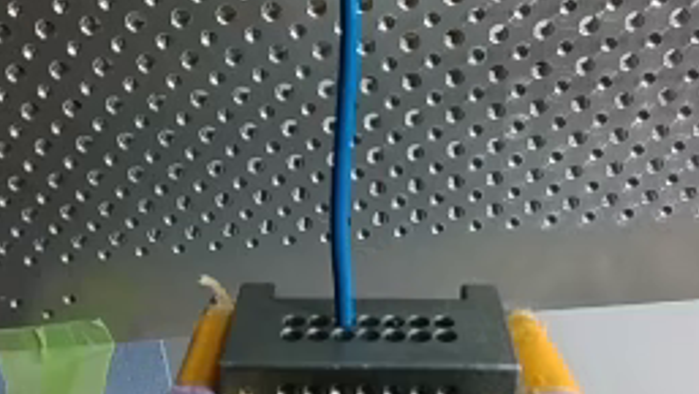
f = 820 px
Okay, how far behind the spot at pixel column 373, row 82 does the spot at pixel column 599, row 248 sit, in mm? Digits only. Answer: 64
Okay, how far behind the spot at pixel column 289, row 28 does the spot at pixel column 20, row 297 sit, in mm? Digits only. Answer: 94
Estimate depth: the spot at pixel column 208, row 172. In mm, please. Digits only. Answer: 414
